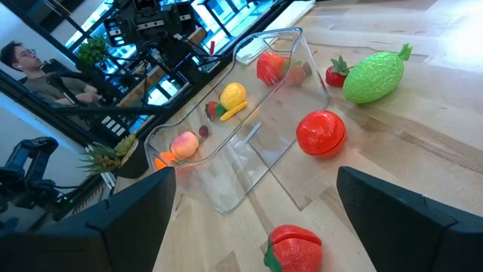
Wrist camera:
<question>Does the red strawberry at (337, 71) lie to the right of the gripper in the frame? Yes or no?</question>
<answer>Yes</answer>
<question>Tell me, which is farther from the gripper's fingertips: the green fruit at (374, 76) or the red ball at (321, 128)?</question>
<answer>The green fruit</answer>
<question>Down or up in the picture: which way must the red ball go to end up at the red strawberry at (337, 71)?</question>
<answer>Up</answer>
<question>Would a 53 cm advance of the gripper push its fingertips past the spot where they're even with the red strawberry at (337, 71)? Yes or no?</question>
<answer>Yes</answer>
